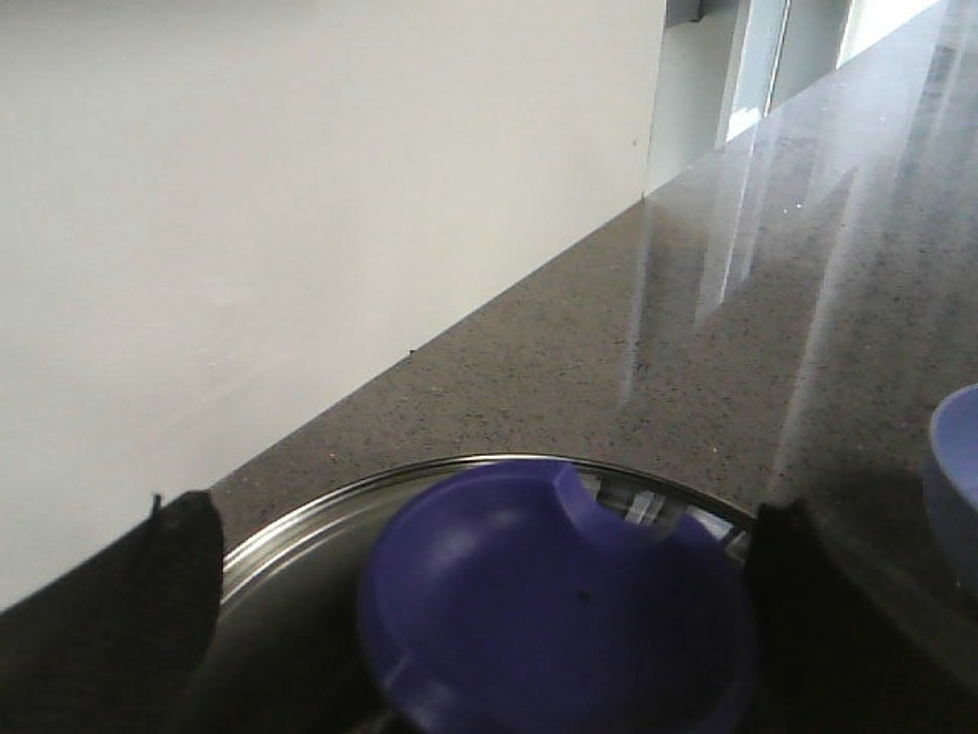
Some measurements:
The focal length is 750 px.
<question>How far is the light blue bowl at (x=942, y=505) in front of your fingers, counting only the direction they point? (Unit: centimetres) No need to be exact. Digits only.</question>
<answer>18</answer>
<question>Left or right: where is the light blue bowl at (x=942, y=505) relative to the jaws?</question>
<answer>right</answer>
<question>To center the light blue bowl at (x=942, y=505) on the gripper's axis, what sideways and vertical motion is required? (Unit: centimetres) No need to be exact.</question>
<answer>right by 20, then down by 11</answer>
